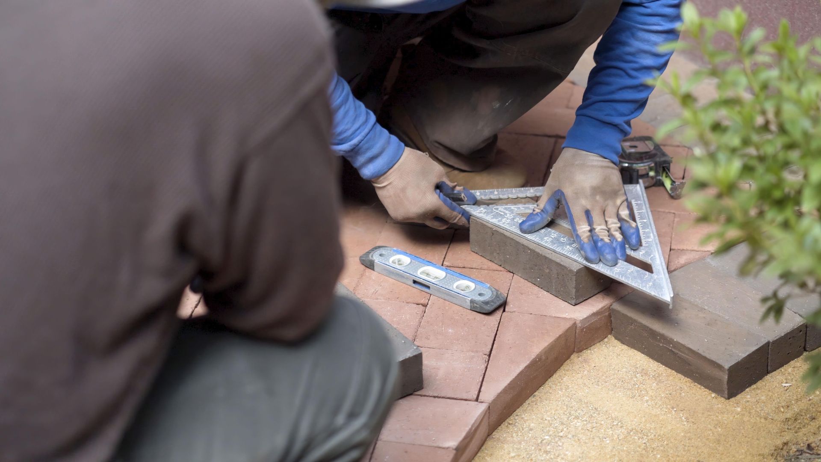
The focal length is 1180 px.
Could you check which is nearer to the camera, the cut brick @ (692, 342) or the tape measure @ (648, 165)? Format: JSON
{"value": "cut brick"}
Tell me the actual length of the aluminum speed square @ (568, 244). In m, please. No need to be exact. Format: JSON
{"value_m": 0.24}
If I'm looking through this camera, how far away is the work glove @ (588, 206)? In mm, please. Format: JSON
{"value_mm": 1398}
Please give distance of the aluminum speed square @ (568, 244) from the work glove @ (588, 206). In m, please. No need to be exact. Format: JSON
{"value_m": 0.06}
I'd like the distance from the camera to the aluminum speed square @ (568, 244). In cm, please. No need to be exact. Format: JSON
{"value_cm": 137}
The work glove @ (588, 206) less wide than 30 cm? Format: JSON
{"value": true}
